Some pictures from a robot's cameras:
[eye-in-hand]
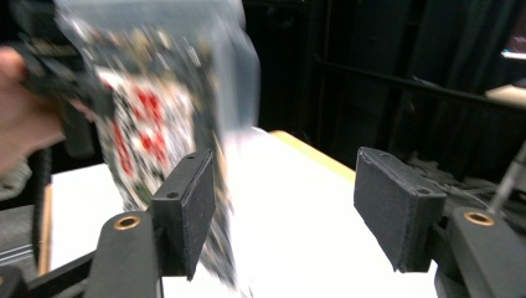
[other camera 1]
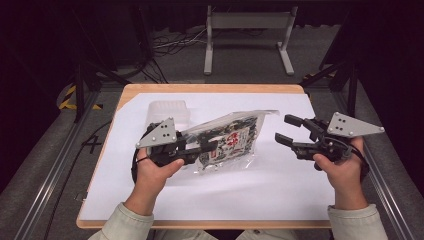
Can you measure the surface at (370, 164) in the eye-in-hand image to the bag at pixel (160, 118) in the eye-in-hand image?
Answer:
5.1 inches
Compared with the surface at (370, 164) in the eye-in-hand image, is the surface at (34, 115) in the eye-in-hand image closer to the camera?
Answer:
no
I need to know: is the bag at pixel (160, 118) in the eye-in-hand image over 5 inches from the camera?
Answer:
yes
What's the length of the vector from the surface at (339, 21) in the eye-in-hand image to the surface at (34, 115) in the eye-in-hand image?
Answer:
60.6 inches
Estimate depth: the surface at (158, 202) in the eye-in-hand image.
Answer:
2.7 inches
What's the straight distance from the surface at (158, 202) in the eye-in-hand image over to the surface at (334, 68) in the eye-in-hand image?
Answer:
57.1 inches
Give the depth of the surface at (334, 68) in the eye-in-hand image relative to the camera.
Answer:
55.0 inches
